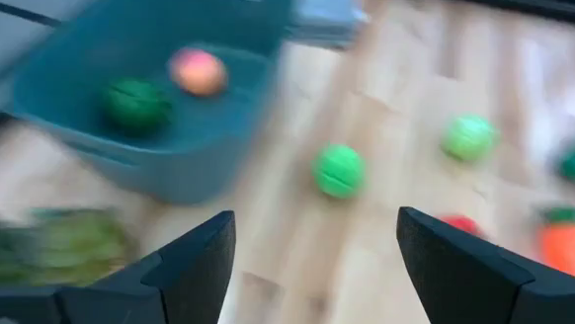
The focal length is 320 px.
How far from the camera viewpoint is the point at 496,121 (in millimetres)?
412

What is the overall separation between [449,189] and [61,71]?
40.3 centimetres

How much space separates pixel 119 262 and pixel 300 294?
15.1 centimetres

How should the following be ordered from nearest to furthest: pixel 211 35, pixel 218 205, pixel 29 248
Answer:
pixel 29 248 → pixel 218 205 → pixel 211 35

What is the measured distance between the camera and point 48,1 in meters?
1.873

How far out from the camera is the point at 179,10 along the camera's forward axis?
0.409 m

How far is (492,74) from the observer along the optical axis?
46.5cm

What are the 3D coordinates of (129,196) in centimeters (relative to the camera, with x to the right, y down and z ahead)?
(-16.3, 3.5, 32.8)

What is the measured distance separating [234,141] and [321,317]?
166 mm

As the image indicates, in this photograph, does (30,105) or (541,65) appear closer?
(30,105)

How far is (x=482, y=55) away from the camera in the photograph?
0.490 m

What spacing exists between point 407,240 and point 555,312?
0.049 m

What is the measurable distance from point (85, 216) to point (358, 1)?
1.759 feet

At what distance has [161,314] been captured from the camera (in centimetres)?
5.7

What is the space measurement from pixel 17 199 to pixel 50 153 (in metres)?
0.059

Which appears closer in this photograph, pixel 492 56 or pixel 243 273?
pixel 243 273

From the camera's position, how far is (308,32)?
1.619ft

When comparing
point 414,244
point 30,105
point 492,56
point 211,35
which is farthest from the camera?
point 492,56

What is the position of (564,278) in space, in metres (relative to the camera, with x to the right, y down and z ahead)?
(0.053, 0.022, 0.060)

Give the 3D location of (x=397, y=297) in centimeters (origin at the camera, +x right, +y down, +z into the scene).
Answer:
(9.8, 12.1, 28.3)

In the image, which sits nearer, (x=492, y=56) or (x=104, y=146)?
(x=104, y=146)

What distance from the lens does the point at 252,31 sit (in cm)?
42.6

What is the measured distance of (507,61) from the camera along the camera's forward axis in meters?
0.485
